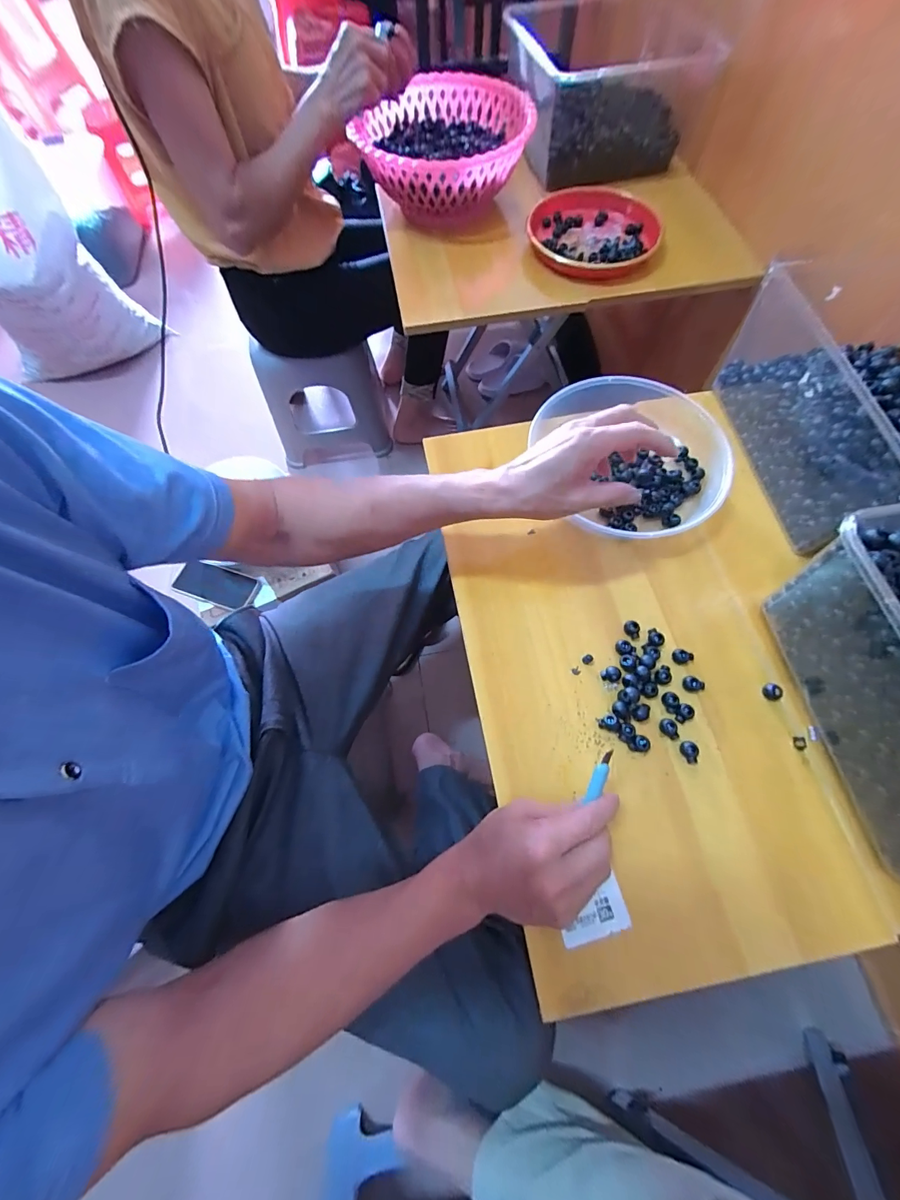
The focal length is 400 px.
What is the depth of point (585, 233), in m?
0.668
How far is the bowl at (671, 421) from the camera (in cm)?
48.0
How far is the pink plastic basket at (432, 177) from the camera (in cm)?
69.2
